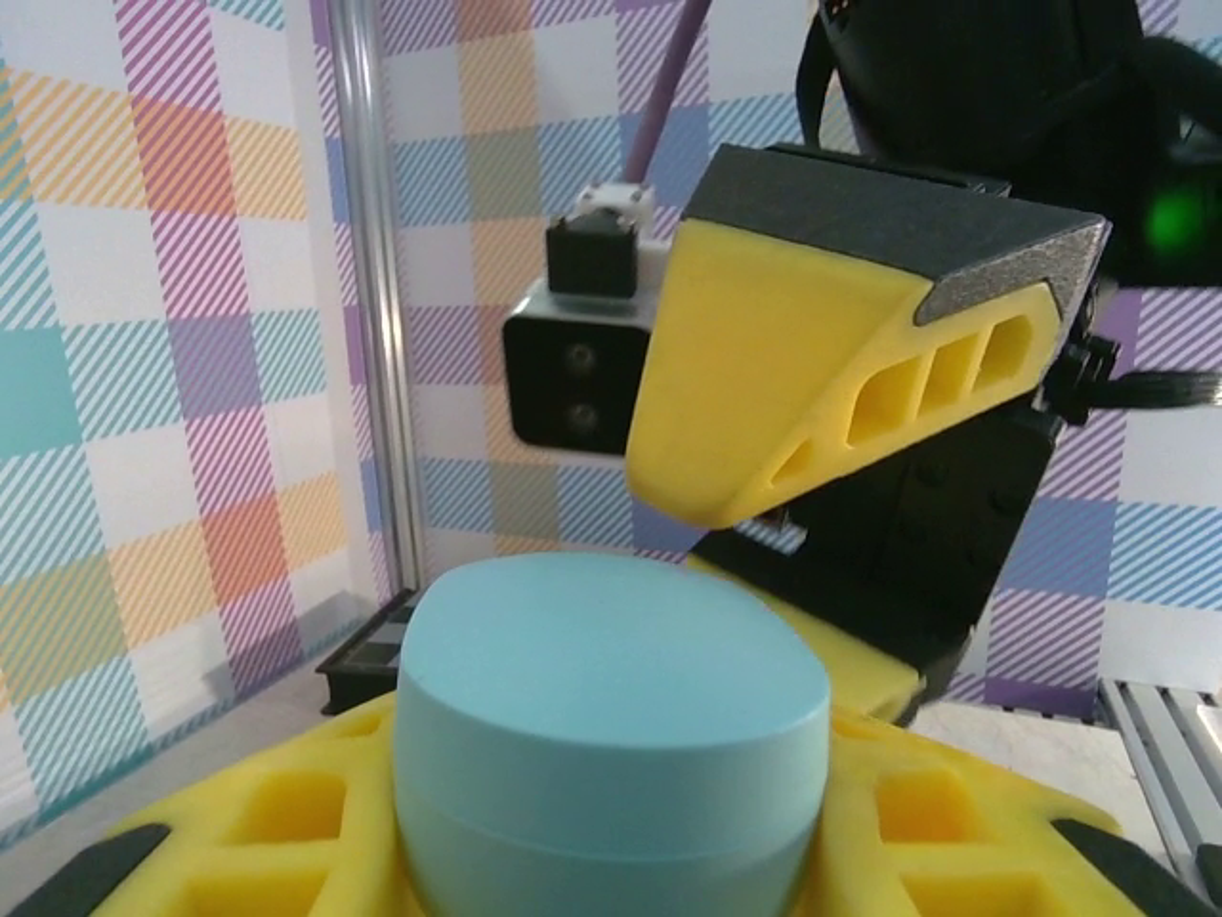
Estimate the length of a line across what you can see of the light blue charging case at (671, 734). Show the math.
Actual span ~ 3.5 cm
Edges: (396, 734), (827, 734)
Apparent span = 827 - 396 = 431 px
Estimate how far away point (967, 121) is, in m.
0.18
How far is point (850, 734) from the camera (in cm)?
7.5
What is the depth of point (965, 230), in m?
0.09
